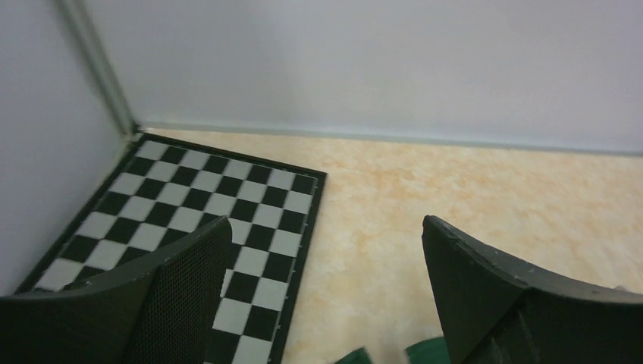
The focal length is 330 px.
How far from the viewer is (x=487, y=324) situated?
0.291 ft

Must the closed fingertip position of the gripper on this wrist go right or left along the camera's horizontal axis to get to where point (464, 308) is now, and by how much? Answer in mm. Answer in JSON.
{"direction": "right", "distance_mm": 44}

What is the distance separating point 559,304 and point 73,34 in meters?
0.615

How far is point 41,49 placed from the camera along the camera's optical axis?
1.337 feet

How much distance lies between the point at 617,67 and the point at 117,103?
0.861 m

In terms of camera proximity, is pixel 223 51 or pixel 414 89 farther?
pixel 414 89

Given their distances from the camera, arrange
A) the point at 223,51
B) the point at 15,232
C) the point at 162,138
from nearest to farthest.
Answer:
the point at 15,232, the point at 223,51, the point at 162,138

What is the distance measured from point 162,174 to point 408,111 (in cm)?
43.7

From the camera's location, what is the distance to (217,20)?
0.474 meters

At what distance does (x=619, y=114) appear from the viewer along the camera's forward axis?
637 millimetres

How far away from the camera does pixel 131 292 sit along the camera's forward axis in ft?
0.239

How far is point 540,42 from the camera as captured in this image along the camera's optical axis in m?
0.516

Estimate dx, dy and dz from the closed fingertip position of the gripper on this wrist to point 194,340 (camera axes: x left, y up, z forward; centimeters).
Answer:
(4.4, -3.3, -4.2)

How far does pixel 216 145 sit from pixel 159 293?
522mm

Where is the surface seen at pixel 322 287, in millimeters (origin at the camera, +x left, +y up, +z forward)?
(6, -140, 437)

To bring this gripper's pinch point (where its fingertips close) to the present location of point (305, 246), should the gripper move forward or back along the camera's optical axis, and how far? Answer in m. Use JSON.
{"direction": "forward", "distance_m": 0.302}

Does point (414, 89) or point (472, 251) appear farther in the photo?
point (414, 89)

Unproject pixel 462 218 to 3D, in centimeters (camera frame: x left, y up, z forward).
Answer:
(-22.3, -5.9, 53.8)

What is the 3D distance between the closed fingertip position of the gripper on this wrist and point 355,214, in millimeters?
372

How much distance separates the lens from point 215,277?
0.417ft

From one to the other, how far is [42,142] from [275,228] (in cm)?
32.0

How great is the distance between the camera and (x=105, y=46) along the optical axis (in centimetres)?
49.7

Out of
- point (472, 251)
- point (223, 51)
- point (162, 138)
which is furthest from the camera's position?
point (162, 138)

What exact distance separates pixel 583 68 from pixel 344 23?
42.1 cm

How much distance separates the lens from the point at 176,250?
10.1 centimetres

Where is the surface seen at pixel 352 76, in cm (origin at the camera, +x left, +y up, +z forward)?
(-4.4, 17.7, 55.3)

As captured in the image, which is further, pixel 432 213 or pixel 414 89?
pixel 414 89
